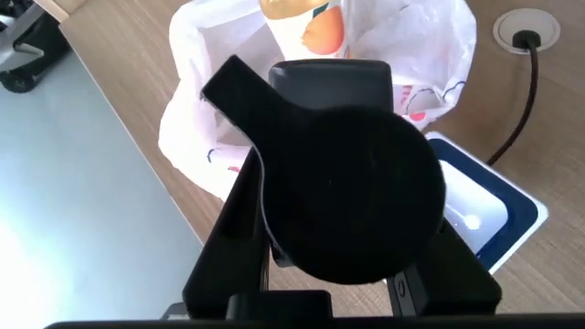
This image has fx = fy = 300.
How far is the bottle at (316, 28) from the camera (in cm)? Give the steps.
Actual size ≈ 6.1 cm
Edges: (272, 30), (344, 27)
Apparent size = √((344 - 272)² + (30 - 27)²) = 72 px
Distance from the camera = focal length · actual size / apparent size = 300 · 6.1 / 72 = 25.4 cm
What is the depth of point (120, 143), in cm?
136.0
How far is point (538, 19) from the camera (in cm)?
31.7
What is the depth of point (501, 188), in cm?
20.0
